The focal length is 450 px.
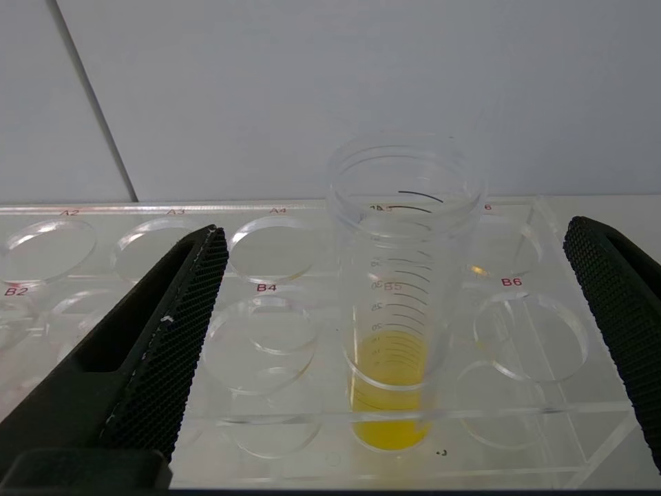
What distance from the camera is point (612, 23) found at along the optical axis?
0.692ft

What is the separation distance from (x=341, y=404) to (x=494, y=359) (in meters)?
0.068

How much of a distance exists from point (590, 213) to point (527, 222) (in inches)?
1.73

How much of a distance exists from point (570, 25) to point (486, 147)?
0.072 metres

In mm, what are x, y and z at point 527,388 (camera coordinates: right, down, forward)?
(82, 59, 180)

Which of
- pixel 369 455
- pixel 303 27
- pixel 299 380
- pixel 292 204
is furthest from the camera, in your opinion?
pixel 292 204

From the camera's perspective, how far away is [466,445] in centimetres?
15.8

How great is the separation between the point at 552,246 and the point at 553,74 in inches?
3.66

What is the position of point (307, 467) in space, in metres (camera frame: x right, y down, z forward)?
(-0.008, 0.078, 0.159)

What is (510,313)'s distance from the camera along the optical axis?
0.693 ft

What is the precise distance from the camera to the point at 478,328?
0.665 ft

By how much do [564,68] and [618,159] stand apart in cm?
7.6

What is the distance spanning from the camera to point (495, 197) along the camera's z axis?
281mm

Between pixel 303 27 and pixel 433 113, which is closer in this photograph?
pixel 303 27

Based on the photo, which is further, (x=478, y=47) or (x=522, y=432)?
(x=478, y=47)

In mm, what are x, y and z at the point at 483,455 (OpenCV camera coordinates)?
(55, 75, 157)

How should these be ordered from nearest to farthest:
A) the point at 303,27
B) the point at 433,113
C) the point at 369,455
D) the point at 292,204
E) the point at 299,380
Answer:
the point at 369,455 → the point at 299,380 → the point at 303,27 → the point at 433,113 → the point at 292,204

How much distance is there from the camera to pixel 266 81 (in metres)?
0.233

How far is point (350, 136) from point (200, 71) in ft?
0.276

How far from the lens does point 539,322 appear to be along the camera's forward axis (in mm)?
208

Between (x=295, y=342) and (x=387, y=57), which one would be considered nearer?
(x=295, y=342)

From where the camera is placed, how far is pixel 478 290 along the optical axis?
0.732ft

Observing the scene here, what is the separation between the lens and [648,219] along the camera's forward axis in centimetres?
26.1
